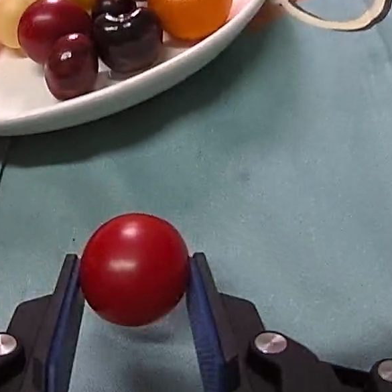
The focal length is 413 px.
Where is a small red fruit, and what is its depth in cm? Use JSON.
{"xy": [135, 269], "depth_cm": 10.4}
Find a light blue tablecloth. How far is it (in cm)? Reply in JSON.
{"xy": [378, 160], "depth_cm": 15.0}
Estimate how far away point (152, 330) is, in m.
0.134
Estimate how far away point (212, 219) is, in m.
0.155
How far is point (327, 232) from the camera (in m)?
0.138
